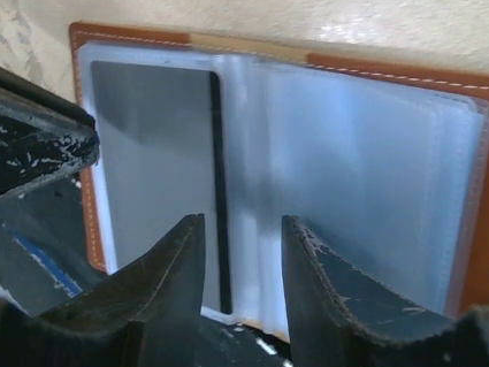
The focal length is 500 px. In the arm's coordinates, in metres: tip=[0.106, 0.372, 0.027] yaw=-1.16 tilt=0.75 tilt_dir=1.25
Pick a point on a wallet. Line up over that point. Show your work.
Wallet: pixel (260, 130)
Going straight down, the gripper lands at: (257, 219)
Gap right in the image: about 0.001 m
Gap up in the image: about 0.029 m
Image right, in the arm's axes = (cos(yaw), sin(yaw)) = (cos(-1.16), sin(-1.16)) = (0.399, -0.917)
Image up, in the arm's axes = (-sin(yaw), cos(yaw)) = (0.917, 0.399)
Move = gap right * image right + gap up * image up = 0.001 * (0.399, -0.917) + 0.029 * (0.917, 0.399) = (0.027, 0.011) m
New position = tip + move = (0.106, 0.372) + (0.027, 0.011) = (0.133, 0.383) m
Length of the move = sqrt(0.027^2 + 0.011^2) = 0.029 m
Already lined up (within 0.02 m)? 0.029 >= 0.02, so no
